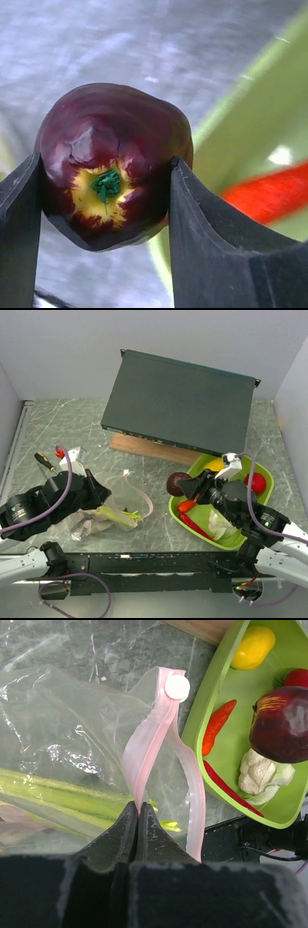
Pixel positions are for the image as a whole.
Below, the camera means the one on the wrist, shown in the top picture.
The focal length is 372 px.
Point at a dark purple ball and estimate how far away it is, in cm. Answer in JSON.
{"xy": [113, 162], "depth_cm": 12.6}
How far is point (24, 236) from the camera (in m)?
0.100
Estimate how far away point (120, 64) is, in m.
0.441
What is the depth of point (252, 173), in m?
0.303
